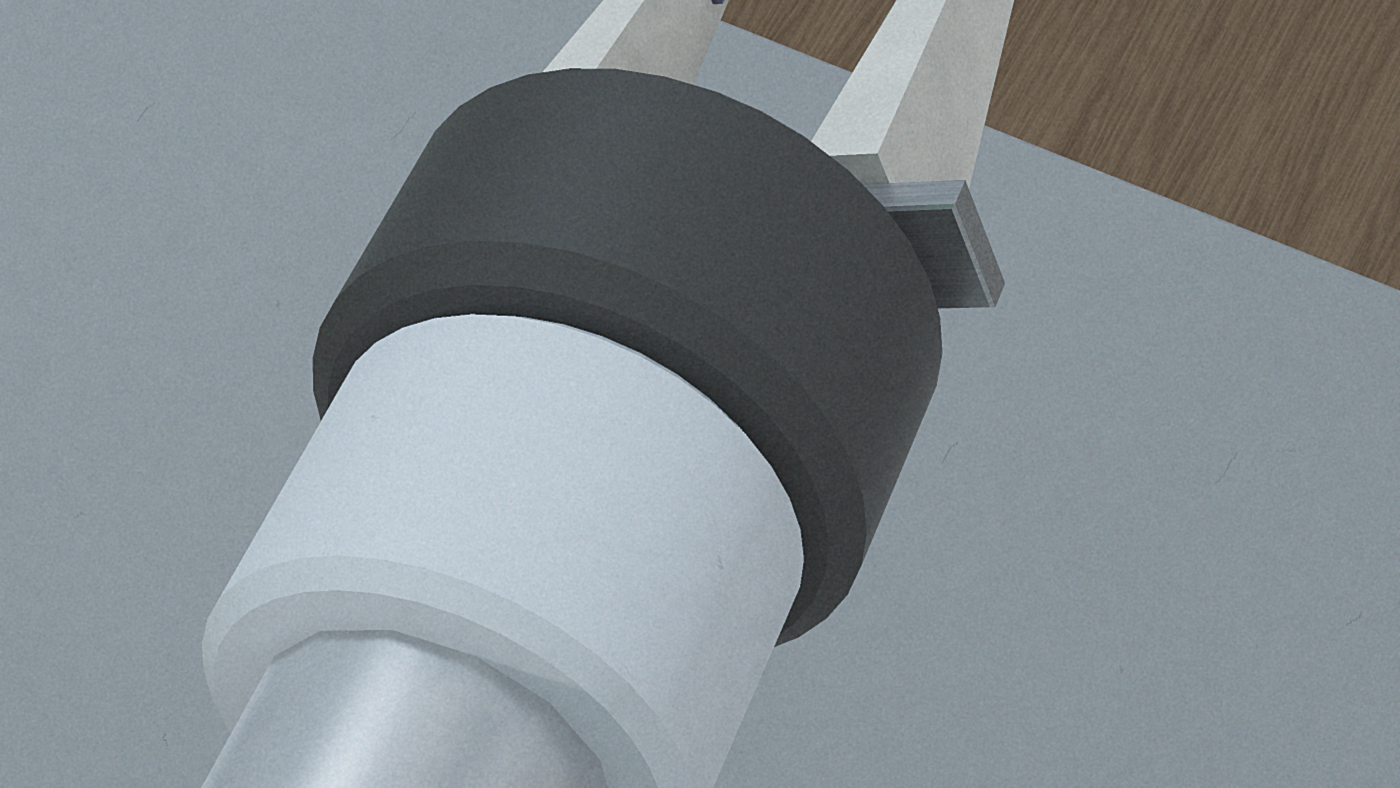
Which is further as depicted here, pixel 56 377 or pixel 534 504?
pixel 56 377

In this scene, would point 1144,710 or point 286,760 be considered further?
point 1144,710

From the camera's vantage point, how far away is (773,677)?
0.820m

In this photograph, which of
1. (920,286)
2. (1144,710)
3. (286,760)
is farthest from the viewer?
(1144,710)

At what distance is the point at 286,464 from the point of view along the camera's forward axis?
2.790 ft

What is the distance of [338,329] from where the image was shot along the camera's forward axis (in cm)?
47.4

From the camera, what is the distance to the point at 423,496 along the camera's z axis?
16.96 inches

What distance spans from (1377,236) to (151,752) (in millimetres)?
1123

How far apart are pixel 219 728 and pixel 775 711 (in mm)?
130

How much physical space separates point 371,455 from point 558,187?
1.81 inches

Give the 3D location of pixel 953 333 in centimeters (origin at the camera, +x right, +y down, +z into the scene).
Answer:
(6.3, -1.5, 86.9)

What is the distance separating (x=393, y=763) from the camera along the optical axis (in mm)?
416

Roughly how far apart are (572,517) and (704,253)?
0.143ft

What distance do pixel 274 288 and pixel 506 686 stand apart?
46.2 cm

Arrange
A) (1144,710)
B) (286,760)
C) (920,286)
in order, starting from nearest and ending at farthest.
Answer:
(286,760) → (920,286) → (1144,710)

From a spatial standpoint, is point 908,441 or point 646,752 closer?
point 646,752

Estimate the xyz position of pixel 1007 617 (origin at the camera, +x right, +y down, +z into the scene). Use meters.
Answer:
(0.073, 0.053, 0.828)

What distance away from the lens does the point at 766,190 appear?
46.4 cm

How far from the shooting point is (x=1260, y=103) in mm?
1856

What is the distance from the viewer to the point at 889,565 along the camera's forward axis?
2.740 ft

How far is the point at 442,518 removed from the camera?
428 mm

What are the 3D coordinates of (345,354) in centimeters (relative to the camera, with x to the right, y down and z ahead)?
(-4.8, -0.5, 47.4)

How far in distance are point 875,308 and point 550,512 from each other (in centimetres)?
6.3
